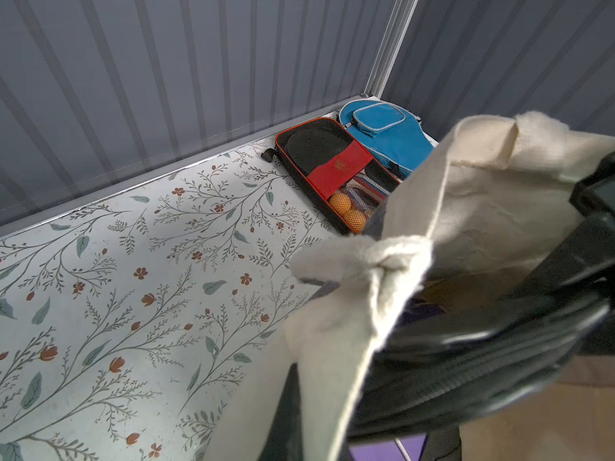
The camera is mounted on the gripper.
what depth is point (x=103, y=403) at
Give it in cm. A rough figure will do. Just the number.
27

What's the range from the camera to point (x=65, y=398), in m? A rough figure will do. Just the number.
0.27

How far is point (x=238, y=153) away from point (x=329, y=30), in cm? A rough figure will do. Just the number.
31

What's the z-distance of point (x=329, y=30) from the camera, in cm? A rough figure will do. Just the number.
53

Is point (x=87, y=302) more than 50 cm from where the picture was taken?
Nope

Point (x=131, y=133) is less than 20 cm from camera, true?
Nope

